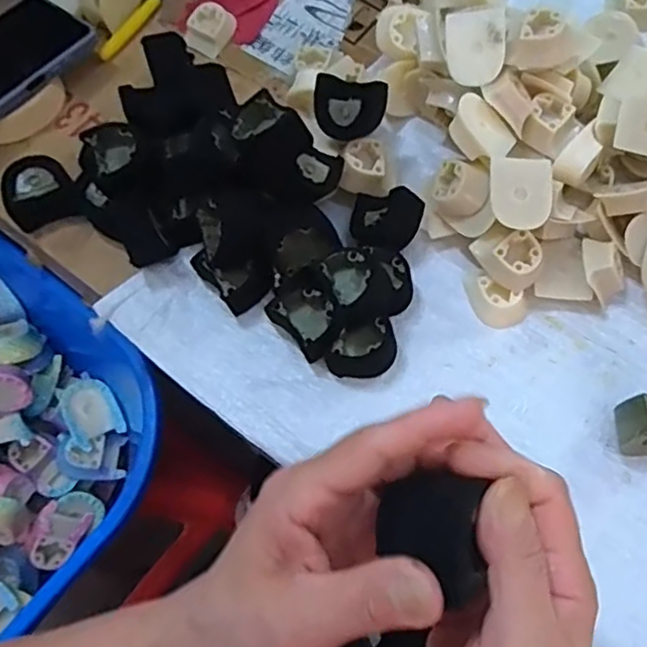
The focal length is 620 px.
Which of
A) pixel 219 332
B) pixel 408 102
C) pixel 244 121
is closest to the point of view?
pixel 244 121

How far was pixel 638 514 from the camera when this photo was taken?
0.380 metres

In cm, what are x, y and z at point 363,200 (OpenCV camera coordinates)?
(3.2, -9.2, 46.7)

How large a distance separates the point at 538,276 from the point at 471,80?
0.148 m

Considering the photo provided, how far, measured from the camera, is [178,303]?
18.62 inches

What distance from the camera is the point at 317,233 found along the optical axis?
17.38 inches

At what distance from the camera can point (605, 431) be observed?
1.323 ft

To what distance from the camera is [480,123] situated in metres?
0.417

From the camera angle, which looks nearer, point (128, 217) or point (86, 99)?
point (128, 217)

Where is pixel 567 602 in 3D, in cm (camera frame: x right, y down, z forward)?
(8.8, 10.1, 21.5)

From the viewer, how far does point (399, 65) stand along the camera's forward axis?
48.9cm

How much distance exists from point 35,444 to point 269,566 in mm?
436

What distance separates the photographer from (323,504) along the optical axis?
23.0 centimetres

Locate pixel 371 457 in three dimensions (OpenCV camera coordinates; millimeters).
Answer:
(18, 49, 227)

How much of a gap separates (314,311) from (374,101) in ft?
0.514

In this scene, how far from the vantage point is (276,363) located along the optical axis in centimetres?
45.0

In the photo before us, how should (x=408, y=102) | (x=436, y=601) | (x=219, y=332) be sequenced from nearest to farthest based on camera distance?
(x=436, y=601)
(x=219, y=332)
(x=408, y=102)

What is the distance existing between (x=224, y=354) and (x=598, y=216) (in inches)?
11.22

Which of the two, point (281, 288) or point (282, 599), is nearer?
point (282, 599)

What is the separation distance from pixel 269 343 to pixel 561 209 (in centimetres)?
22.7

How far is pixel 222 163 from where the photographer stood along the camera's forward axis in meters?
0.439

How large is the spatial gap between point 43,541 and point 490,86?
0.523 meters

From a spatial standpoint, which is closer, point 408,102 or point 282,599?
point 282,599
